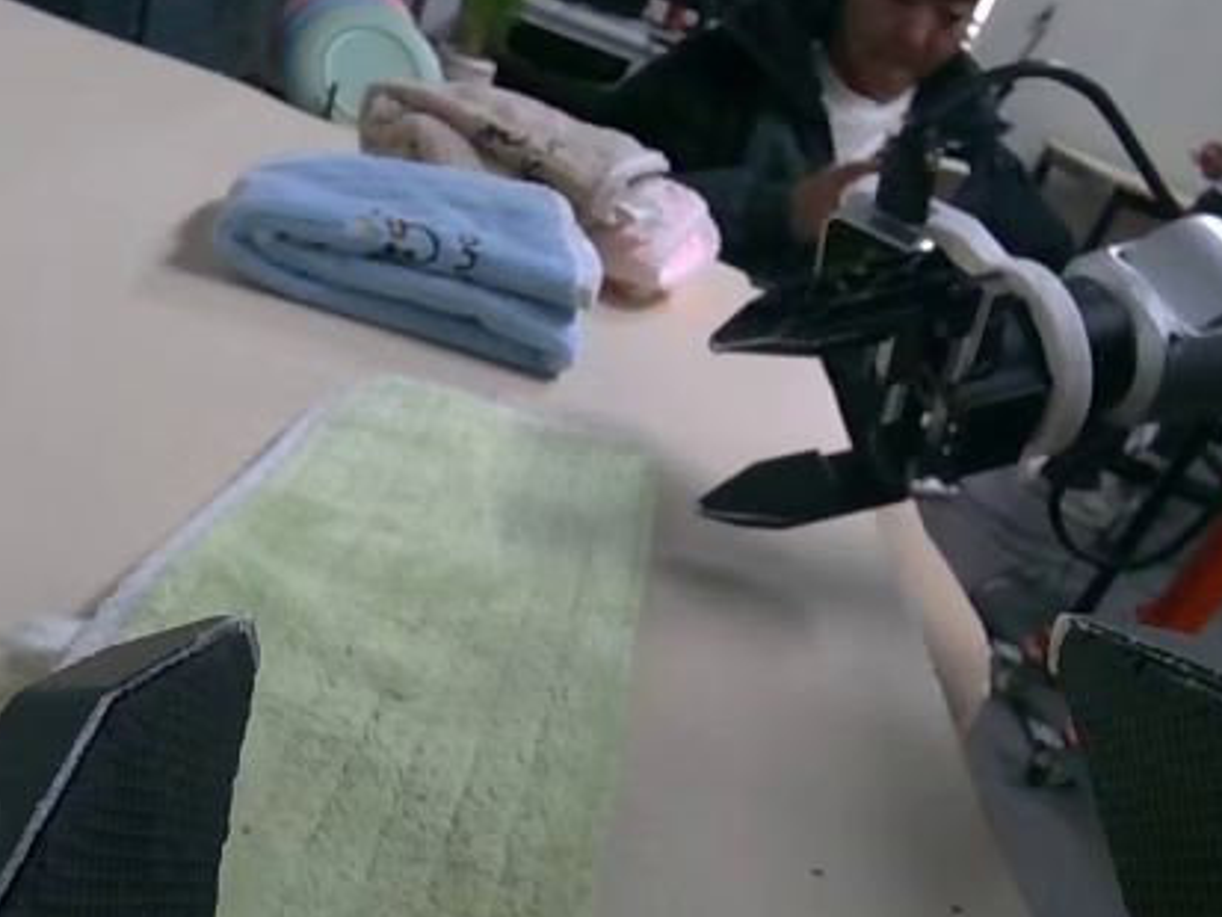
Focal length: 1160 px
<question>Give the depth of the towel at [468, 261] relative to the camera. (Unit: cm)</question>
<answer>approx. 48.7 centimeters</answer>
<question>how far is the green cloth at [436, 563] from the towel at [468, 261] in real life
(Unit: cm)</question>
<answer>approx. 20.2 centimeters</answer>
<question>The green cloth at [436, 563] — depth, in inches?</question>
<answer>approx. 13.0 inches</answer>
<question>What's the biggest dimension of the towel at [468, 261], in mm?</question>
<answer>approx. 155 millimeters</answer>
